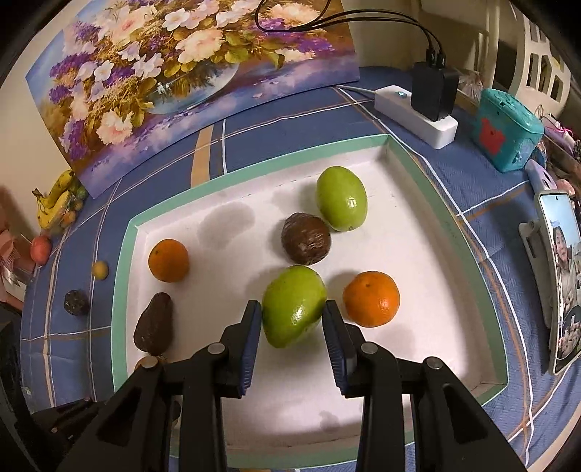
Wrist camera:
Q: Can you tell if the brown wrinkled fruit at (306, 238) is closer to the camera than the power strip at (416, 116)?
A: Yes.
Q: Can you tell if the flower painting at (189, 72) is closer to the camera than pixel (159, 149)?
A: Yes.
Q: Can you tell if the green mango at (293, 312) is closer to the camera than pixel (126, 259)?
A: Yes.
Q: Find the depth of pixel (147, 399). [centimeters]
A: 4.5
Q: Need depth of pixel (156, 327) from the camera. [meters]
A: 0.141
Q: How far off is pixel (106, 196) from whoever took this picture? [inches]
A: 12.4
